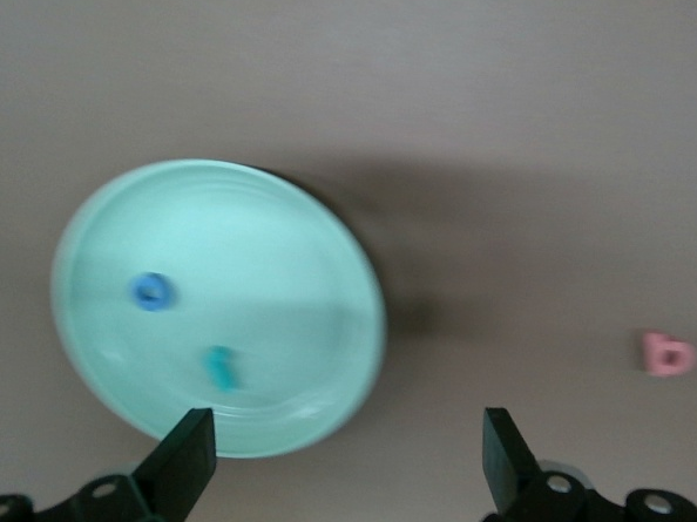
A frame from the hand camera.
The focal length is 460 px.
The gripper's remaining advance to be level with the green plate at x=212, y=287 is 12.9 centimetres.
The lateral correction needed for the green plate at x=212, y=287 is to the left.
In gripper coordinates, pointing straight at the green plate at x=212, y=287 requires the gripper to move up.
